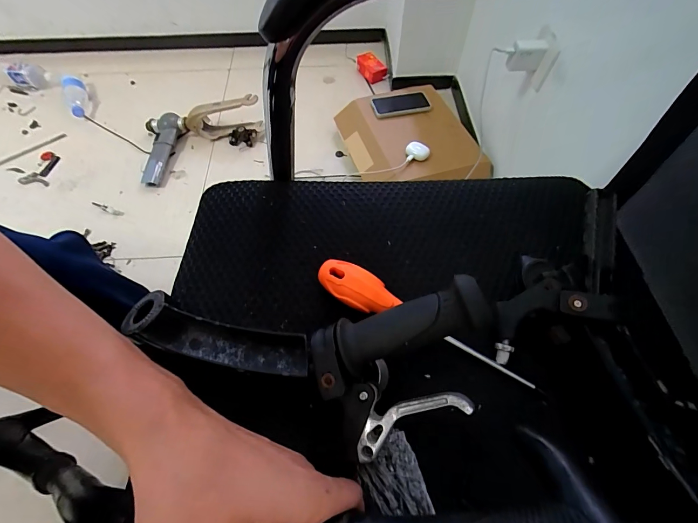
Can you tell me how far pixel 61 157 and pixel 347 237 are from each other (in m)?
1.13

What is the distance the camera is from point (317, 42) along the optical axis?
4.214ft

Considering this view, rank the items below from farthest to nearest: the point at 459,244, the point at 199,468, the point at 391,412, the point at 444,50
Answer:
the point at 444,50 → the point at 459,244 → the point at 391,412 → the point at 199,468

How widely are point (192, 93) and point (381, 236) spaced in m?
1.19

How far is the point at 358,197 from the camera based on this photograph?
0.35m

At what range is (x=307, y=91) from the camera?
1.15 meters

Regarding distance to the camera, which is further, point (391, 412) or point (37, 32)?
point (37, 32)

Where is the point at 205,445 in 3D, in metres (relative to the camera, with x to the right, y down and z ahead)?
(-0.069, 0.089, 0.164)

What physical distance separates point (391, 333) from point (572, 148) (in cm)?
73.6

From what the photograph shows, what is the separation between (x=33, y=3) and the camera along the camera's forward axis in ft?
3.79

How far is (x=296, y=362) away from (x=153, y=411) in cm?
10.6

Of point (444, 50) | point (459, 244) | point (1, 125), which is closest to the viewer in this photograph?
point (459, 244)

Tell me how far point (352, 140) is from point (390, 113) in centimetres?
13.1

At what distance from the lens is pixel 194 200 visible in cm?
95.3

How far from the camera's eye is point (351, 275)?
275 millimetres

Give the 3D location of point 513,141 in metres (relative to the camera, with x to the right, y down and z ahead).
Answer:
(0.394, -0.287, 0.807)

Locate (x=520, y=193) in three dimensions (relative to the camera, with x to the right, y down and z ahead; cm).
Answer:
(18.2, -7.2, 35.8)

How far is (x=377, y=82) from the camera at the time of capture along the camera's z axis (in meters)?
1.20

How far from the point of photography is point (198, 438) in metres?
0.16

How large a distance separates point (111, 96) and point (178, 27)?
34.6 centimetres

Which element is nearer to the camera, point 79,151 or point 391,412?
point 391,412

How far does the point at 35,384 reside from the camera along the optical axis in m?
0.17

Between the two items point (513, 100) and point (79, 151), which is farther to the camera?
point (79, 151)
